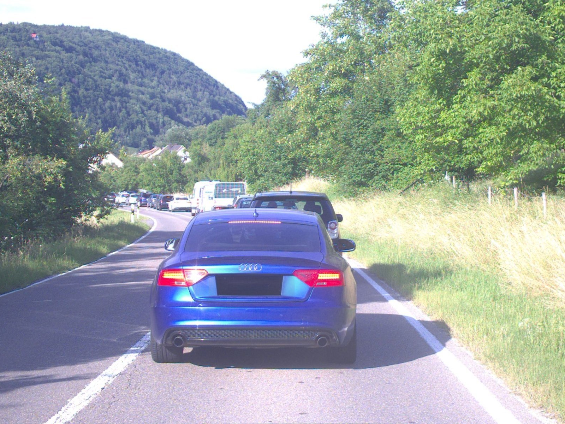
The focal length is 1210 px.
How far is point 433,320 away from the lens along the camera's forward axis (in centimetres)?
1507

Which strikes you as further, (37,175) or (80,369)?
(37,175)

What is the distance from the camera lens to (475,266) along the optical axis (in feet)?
67.8

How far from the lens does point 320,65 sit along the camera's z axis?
70129 mm

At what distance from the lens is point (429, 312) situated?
16.2 metres

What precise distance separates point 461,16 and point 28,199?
13.3 meters

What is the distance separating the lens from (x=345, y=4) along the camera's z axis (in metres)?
70.0

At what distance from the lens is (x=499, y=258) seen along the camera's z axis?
70.7 ft

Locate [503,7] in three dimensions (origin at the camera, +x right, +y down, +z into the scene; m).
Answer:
(6.24, -5.73, 34.14)

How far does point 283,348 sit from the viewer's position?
9.86 metres

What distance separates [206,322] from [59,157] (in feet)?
93.3

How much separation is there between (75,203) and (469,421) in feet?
97.2

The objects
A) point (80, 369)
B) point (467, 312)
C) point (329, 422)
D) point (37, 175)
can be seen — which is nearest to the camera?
point (329, 422)

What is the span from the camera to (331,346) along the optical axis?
396 inches

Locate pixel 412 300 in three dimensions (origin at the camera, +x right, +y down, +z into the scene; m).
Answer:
(1.94, 1.31, 17.96)

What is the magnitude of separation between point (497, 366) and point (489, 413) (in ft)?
7.78

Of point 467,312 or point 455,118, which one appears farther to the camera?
point 455,118

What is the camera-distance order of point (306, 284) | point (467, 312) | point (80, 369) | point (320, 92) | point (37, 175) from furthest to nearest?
1. point (320, 92)
2. point (37, 175)
3. point (467, 312)
4. point (80, 369)
5. point (306, 284)

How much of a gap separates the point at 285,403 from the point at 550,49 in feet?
88.3

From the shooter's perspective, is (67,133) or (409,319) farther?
(67,133)

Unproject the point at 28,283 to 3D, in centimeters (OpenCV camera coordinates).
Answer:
(-428, 120, 2041)

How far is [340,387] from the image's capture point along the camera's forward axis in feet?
31.4

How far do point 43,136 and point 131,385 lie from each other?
27.0m
